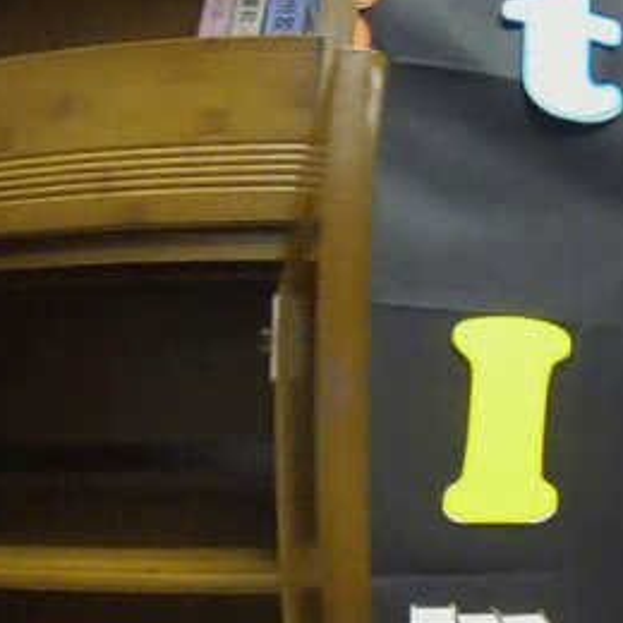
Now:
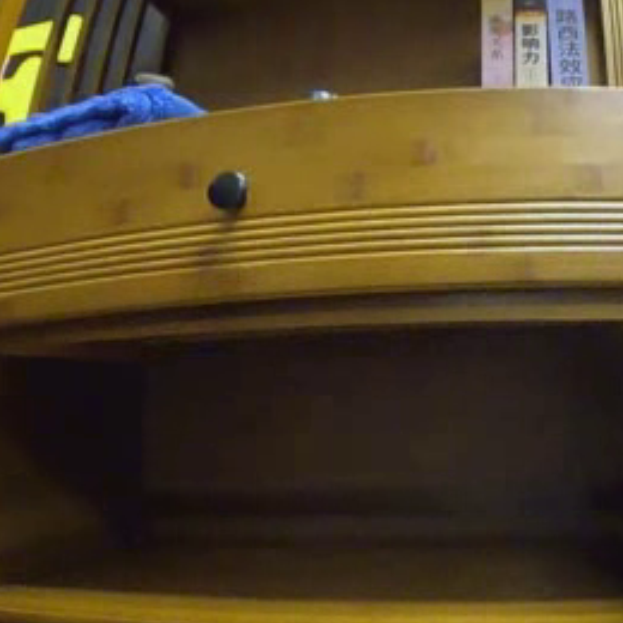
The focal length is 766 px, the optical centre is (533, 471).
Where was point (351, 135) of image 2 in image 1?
[9, 91]
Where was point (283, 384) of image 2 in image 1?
out of view
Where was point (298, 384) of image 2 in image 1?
[10, 340]
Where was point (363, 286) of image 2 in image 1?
out of view
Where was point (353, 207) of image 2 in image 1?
out of view
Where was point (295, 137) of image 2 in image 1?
out of view
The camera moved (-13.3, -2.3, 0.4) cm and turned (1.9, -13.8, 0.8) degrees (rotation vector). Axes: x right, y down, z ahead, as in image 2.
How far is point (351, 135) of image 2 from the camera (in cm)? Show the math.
Match in image 1: (9, 91)
Lens distortion: too large to triangulate
Estimated depth ≈ 43.0 cm
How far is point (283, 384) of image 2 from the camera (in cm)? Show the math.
Match in image 1: out of view, so can't triangulate
Estimated depth ≈ 79.5 cm
